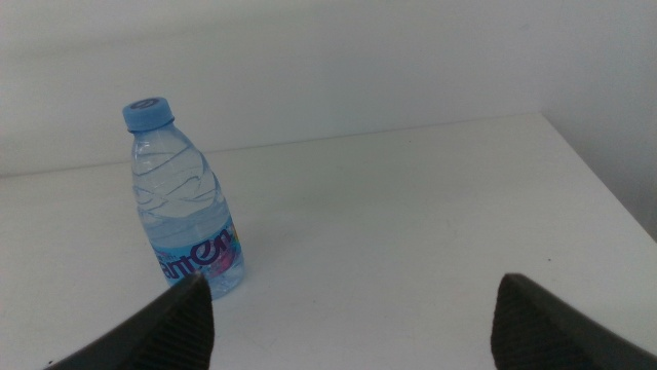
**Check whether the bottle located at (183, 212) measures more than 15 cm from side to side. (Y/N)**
N.

